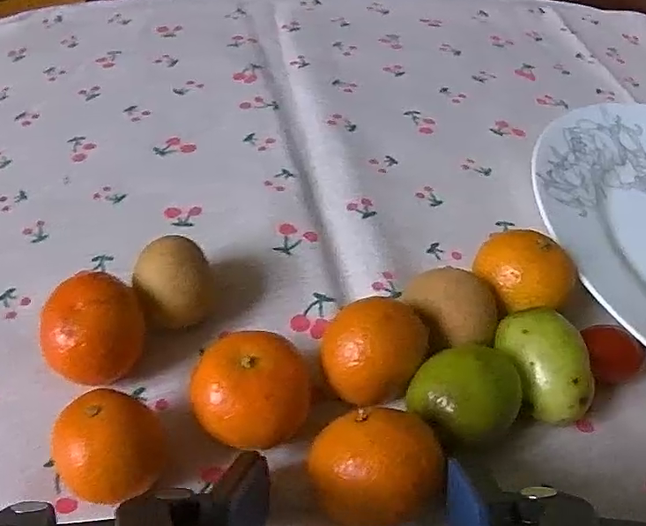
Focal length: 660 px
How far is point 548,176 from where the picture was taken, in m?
It's about 0.256 m away.
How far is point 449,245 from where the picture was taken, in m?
It's about 0.243 m away.
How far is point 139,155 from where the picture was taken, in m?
It's about 0.270 m away.
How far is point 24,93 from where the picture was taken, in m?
It's about 0.301 m away.
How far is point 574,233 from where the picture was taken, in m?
It's about 0.233 m away.
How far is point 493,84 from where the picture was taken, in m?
It's about 0.336 m away.
